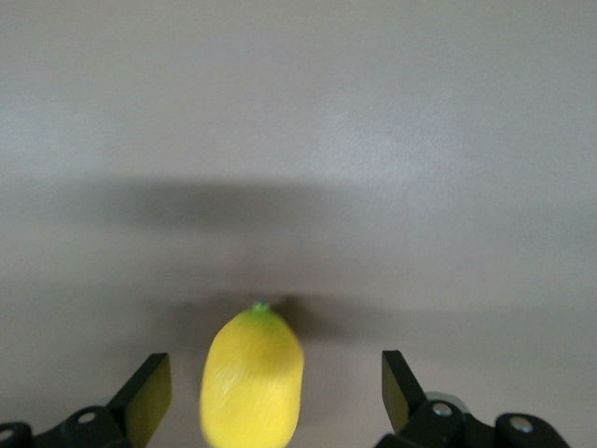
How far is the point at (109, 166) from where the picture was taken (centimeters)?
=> 23.2
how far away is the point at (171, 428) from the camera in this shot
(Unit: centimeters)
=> 25.3
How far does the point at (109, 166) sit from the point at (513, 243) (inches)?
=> 10.5
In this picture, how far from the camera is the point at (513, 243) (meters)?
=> 0.232
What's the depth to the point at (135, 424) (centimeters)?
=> 11.7
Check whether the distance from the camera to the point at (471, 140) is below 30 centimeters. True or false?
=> true
